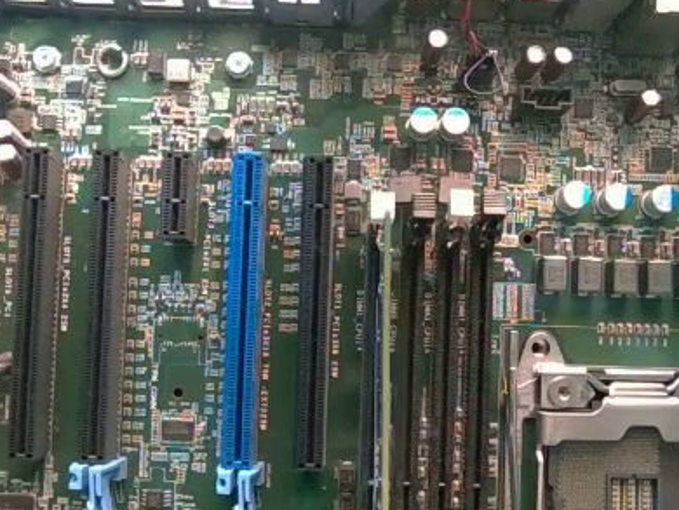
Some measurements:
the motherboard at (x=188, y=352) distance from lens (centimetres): 20
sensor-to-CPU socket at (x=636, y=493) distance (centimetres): 20
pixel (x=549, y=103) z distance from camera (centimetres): 21
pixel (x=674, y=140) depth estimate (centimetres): 21
